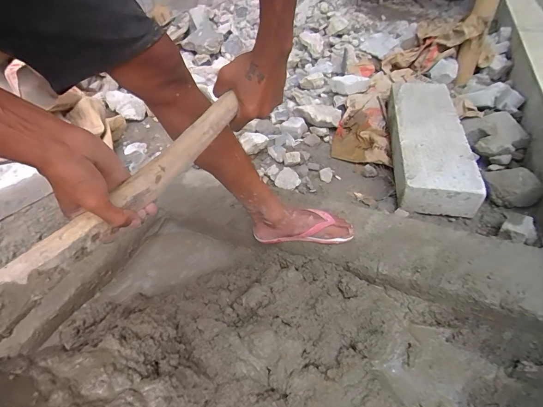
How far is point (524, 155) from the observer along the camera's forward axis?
1.07 m

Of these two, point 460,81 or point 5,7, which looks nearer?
point 5,7

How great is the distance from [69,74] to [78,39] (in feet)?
0.21

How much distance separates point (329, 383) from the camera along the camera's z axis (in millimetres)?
603

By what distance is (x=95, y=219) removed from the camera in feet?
1.17

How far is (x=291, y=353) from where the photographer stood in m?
0.60

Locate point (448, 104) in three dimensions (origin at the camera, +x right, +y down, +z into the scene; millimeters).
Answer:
(610, -344, 1100)

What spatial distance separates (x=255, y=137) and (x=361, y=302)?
2.403 feet

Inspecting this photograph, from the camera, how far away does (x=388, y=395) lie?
61.5cm

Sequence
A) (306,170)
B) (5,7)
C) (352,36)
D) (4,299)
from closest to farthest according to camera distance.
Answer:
(4,299)
(5,7)
(306,170)
(352,36)

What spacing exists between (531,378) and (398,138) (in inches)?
26.21

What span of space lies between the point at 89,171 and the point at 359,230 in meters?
0.65

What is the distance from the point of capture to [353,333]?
2.155ft

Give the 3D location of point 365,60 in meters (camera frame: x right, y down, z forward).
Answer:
(0.430, -0.655, 1.457)

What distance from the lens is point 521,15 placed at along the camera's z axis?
5.362 ft

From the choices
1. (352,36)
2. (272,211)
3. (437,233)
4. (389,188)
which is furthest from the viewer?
(352,36)

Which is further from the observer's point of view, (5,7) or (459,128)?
(459,128)

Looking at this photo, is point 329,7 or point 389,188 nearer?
point 389,188

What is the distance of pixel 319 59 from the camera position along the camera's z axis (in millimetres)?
1560

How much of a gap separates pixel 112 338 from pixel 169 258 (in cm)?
41.1

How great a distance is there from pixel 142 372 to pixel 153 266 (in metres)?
0.43

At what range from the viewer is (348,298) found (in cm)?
69.1

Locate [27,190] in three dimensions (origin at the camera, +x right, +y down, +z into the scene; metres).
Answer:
(-0.827, -0.043, 1.078)
